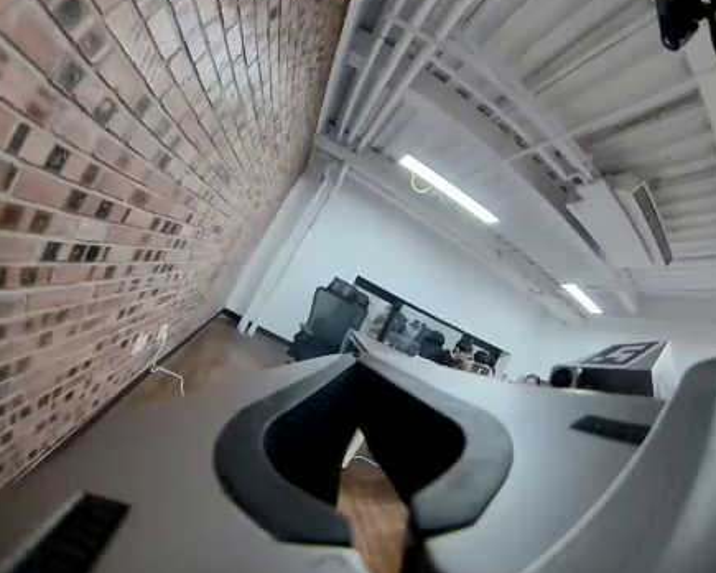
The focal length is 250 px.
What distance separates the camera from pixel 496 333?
13.066 ft

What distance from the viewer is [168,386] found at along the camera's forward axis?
4.262 feet

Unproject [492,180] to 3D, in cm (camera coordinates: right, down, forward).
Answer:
(154.2, -113.1, 244.0)

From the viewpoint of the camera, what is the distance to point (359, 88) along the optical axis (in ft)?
4.940

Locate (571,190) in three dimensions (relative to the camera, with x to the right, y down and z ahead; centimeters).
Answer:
(223.6, -86.7, 199.4)

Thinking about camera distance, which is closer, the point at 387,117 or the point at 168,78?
the point at 168,78

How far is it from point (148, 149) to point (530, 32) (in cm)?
202.8

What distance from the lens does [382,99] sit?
169.6 centimetres

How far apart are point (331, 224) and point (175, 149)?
263.9 cm

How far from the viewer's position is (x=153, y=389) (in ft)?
3.886

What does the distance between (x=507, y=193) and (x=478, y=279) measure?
1566 mm

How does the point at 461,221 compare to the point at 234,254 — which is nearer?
the point at 234,254

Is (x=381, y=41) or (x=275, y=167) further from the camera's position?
(x=275, y=167)

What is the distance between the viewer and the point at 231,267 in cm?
211.8

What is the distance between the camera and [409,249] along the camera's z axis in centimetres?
341.7

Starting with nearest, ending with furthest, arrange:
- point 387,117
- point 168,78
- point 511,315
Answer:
point 168,78 < point 387,117 < point 511,315

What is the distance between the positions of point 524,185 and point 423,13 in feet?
5.875

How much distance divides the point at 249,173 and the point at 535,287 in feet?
15.015

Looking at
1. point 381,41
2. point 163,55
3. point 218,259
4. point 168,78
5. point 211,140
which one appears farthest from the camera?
point 218,259

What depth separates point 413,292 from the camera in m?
3.492

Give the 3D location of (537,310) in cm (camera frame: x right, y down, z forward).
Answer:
(336.2, 58.3, 424.9)

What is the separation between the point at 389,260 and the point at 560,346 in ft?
14.369

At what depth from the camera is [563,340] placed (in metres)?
4.581
